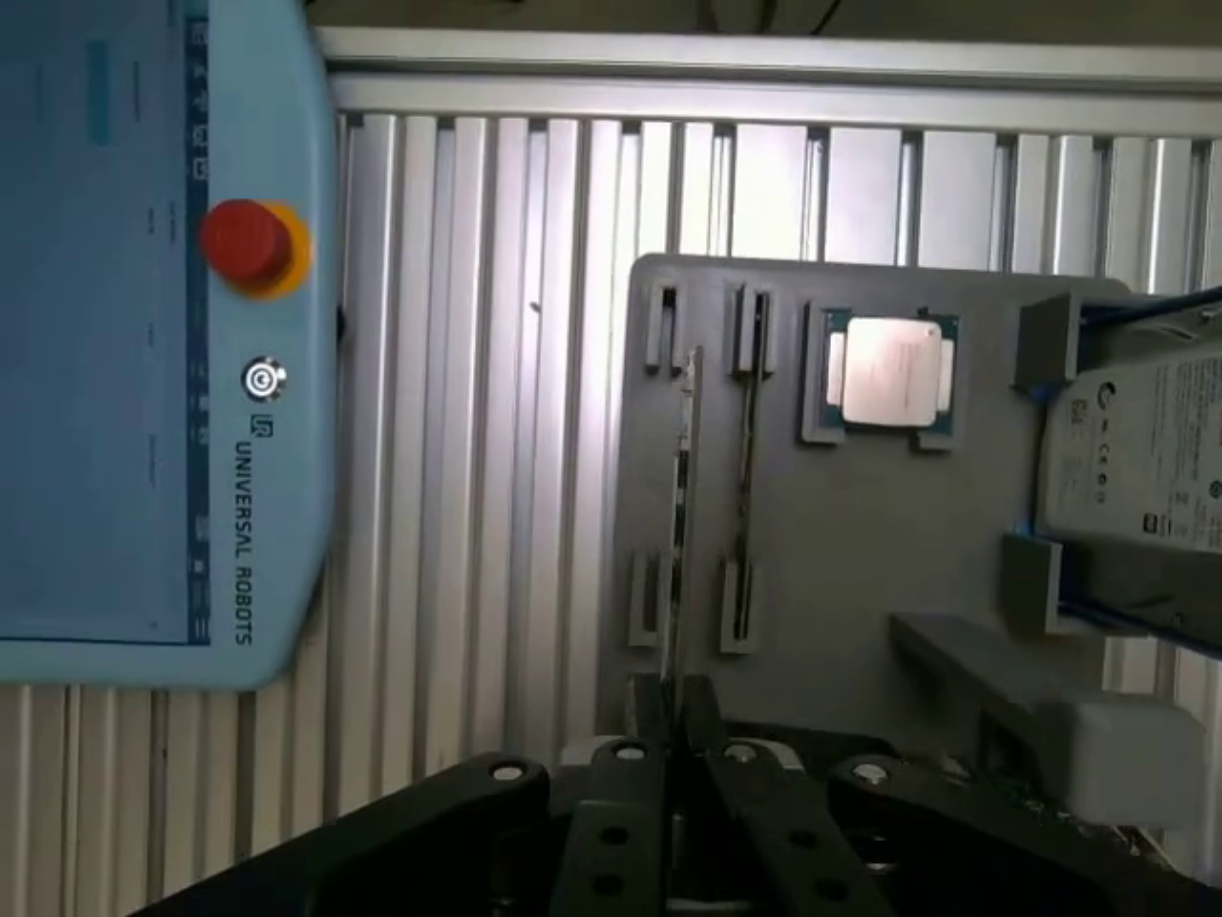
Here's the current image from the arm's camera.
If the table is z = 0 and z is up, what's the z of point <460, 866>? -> 23.1 cm
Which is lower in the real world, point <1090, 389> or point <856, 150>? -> Point <856, 150>
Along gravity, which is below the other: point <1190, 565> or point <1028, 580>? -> Point <1028, 580>
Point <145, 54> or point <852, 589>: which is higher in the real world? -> Point <145, 54>
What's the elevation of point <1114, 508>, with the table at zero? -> 5.3 cm
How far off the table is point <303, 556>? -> 4.0 cm
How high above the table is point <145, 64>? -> 4.6 cm
